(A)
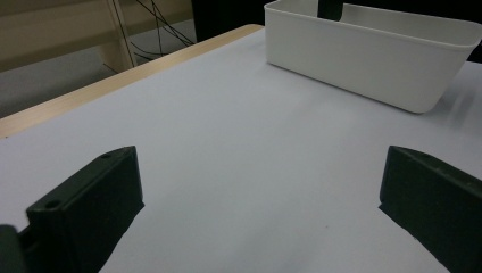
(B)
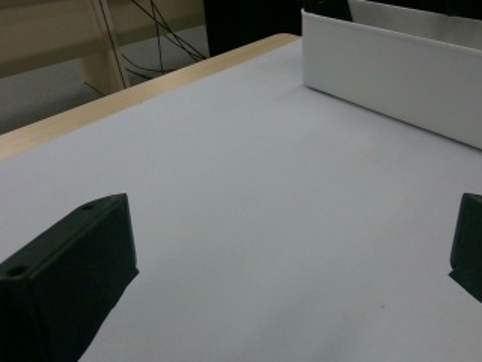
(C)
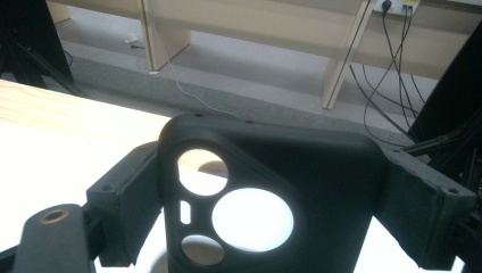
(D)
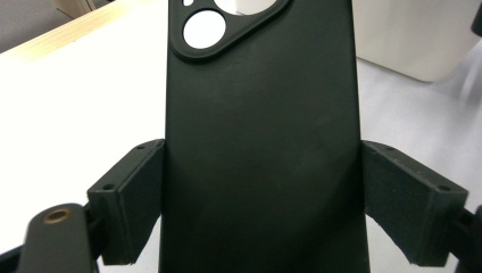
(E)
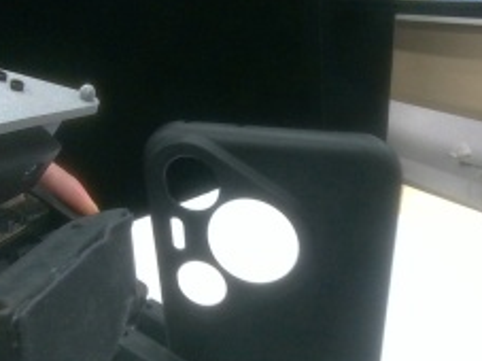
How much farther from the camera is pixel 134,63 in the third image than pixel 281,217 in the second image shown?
150 cm
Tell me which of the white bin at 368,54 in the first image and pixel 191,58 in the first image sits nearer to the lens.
the white bin at 368,54 in the first image
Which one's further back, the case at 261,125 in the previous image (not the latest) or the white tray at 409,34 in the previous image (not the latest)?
the white tray
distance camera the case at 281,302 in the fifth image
15 cm
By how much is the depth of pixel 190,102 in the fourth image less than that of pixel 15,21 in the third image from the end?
102 cm
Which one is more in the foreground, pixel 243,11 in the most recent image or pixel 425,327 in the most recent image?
pixel 425,327 in the most recent image
